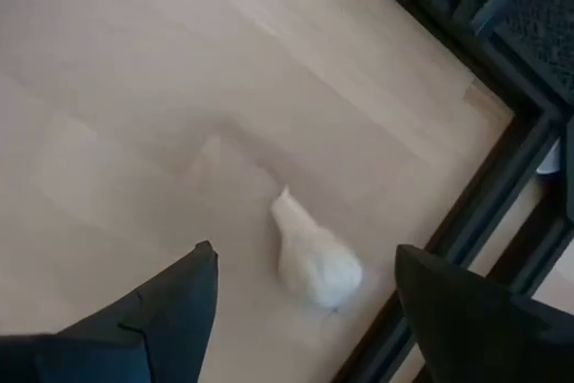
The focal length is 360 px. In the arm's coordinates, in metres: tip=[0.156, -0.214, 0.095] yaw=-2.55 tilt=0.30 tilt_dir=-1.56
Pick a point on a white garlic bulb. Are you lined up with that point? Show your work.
White garlic bulb: at (313, 262)
Going straight down, the gripper lands at: (262, 211)
Offset right in the picture ≈ 0.023 m
Offset up in the picture ≈ -0.024 m
Picture right, in the arm's axes = (cos(yaw), sin(yaw)) = (cos(-2.55), sin(-2.55)) = (-0.830, -0.558)
Picture up, in the arm's axes = (-sin(yaw), cos(yaw)) = (0.558, -0.830)
Move = offset right * picture right + offset up * picture up = 0.023 * (-0.830, -0.558) + (-0.024) * (0.558, -0.830) = (-0.032, 0.007) m
Target = tip + move = (0.156, -0.214) + (-0.032, 0.007) = (0.124, -0.207) m
Distance to move = sqrt((-0.032)^2 + 0.007^2) = 0.033 m
Lined up (within 0.02 m)? 0.033 >= 0.02, so no
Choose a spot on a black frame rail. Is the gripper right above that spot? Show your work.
Black frame rail: at (472, 209)
Going straight down, the gripper lands at: (262, 211)
Offset right in the picture ≈ 0.135 m
Offset up in the picture ≈ 0.000 m
Picture right, in the arm's axes = (cos(yaw), sin(yaw)) = (cos(-2.55), sin(-2.55)) = (-0.830, -0.558)
Picture up, in the arm's axes = (-sin(yaw), cos(yaw)) = (0.558, -0.830)
Move = offset right * picture right + offset up * picture up = 0.135 * (-0.830, -0.558) + 0.000 * (0.558, -0.830) = (-0.112, -0.075) m
Target = tip + move = (0.156, -0.214) + (-0.112, -0.075) = (0.044, -0.289) m
Distance to move = sqrt((-0.112)^2 + (-0.075)^2) = 0.135 m
Lined up (within 0.02 m)? 0.135 >= 0.02, so no
